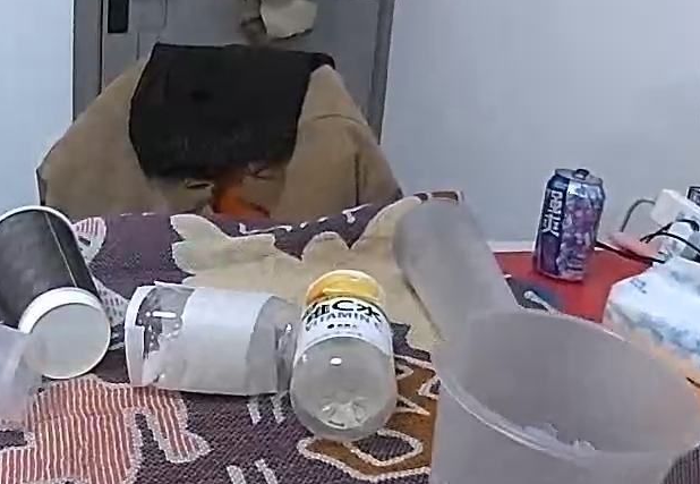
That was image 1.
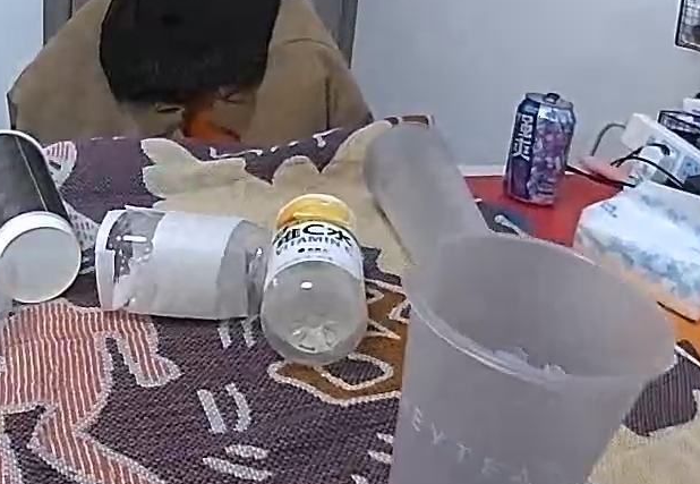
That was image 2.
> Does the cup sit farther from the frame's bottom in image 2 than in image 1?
yes
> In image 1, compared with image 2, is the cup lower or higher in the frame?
lower
